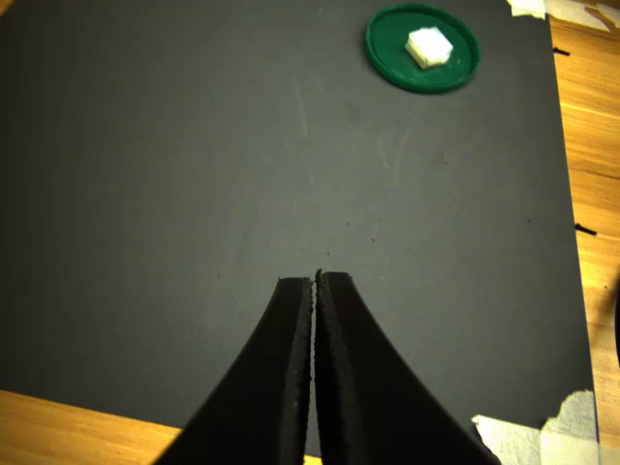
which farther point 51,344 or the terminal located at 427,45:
The terminal located at 427,45
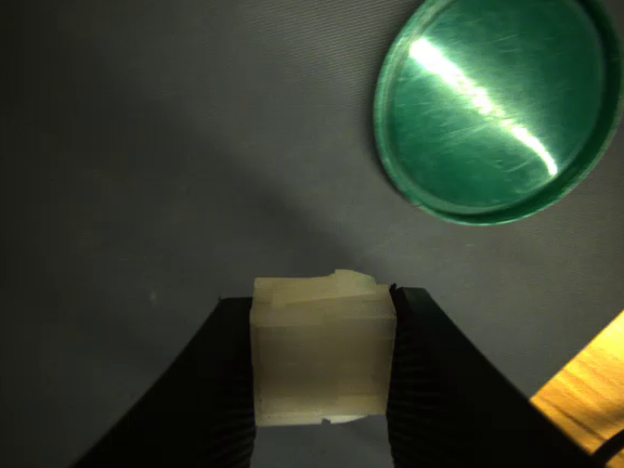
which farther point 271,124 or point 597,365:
Point 597,365
